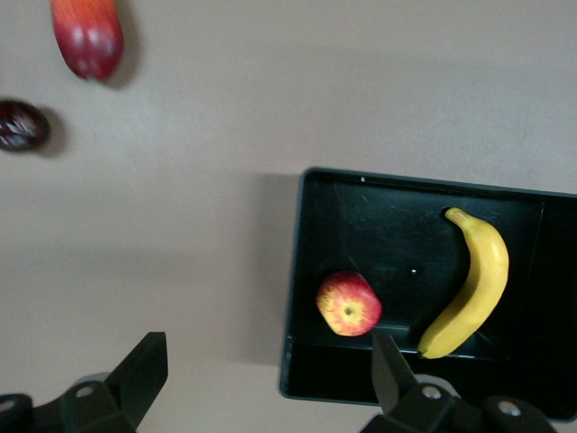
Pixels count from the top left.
end effector lateral offset to the apple at pixel 348,305 (cm) ... right: 7.3
fingertips → the box at pixel 306,361 (cm) ... 28.7
the apple at pixel 348,305 axial distance ahead of gripper (cm) ... 21.7
